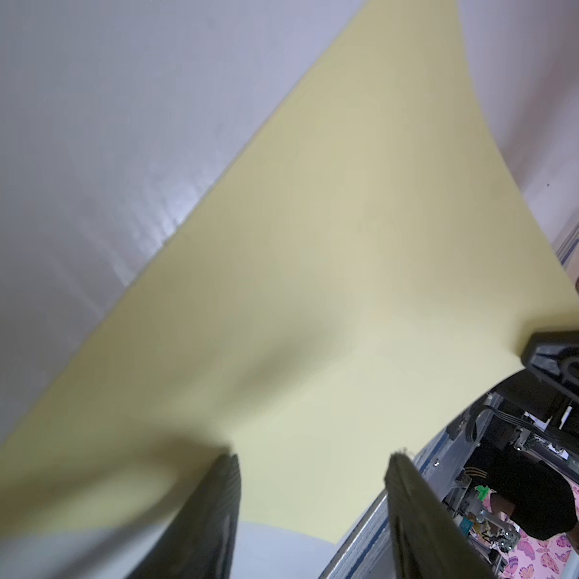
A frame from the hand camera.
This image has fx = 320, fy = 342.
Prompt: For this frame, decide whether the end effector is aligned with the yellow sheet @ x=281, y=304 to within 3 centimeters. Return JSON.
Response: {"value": false}

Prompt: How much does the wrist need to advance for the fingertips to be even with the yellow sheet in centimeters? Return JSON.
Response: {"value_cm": 0.8}

